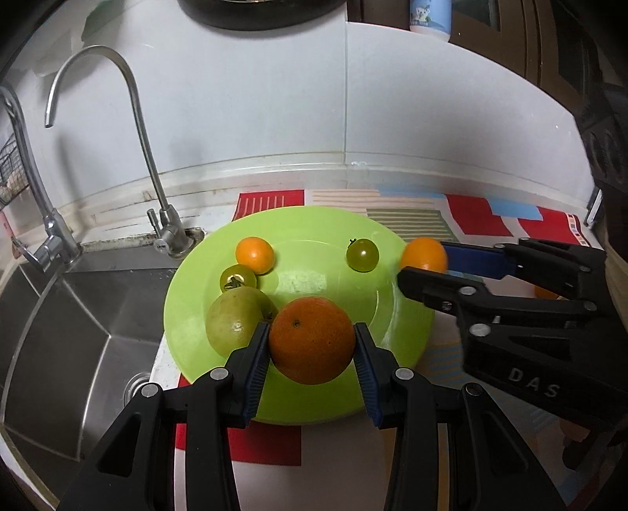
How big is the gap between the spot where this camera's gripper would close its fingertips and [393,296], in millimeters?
85

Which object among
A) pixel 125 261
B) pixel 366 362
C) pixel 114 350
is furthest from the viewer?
pixel 125 261

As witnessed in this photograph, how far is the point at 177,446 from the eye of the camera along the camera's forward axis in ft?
0.324

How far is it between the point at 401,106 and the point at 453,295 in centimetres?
27.1

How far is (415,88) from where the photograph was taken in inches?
8.82

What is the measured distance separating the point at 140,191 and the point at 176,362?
306 millimetres

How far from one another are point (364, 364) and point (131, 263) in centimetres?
32.4

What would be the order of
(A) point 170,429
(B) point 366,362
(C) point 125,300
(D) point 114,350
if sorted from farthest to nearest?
(C) point 125,300
(D) point 114,350
(B) point 366,362
(A) point 170,429

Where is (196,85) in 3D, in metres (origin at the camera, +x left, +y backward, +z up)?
(0.146, -0.214, 0.229)

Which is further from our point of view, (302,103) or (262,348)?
(302,103)

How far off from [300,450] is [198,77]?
1.253 feet

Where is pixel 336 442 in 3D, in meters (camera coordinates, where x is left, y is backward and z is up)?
(-0.015, -0.115, -0.104)

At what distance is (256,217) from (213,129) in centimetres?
14.4

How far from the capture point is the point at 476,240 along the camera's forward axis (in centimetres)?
25.3

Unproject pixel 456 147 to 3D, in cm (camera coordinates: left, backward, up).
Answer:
(-21.5, -27.8, 17.6)

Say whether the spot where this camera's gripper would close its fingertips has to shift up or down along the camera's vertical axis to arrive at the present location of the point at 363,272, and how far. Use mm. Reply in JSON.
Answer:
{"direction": "up", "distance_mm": 30}

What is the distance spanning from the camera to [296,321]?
9.9 cm

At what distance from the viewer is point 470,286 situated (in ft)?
0.294

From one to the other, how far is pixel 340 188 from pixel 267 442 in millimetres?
297

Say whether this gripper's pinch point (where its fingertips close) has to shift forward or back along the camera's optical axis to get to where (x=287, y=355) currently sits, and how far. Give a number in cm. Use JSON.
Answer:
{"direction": "back", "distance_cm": 3.7}

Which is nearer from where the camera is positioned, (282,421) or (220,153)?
(282,421)

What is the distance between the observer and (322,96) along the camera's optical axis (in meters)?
0.240

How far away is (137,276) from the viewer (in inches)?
9.85

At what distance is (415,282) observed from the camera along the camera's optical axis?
0.119 metres

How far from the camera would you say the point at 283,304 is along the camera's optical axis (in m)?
0.188

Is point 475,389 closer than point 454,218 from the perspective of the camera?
Yes

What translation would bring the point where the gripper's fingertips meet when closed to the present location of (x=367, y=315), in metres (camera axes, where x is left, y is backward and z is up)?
(-0.043, -0.047, -0.002)
